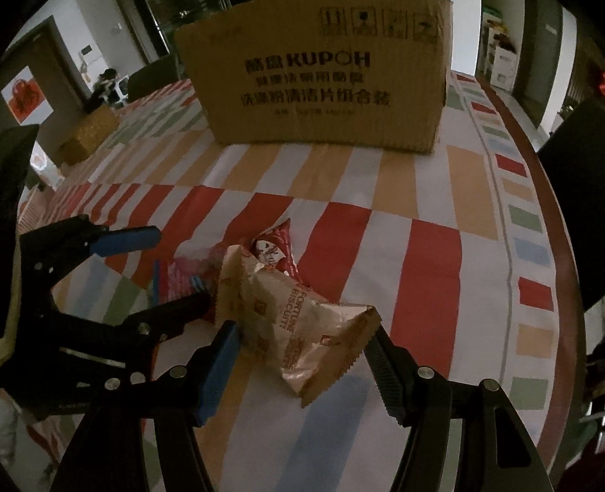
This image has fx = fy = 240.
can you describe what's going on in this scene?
a robot gripper is reaching over a table with a colourful striped and checked cloth, where a shiny gold packet sits in front of some red and pink wrappers. another dark robotic arm or gripper comes in from the left, and a big printed box stands at the back. behind the table there's a room with doors, a chair and some clutter.
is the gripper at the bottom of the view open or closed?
open, with its fingers apart
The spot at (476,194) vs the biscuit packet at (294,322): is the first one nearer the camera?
No
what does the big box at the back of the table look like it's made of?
brown cardboard
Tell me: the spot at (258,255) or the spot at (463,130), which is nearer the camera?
The spot at (258,255)
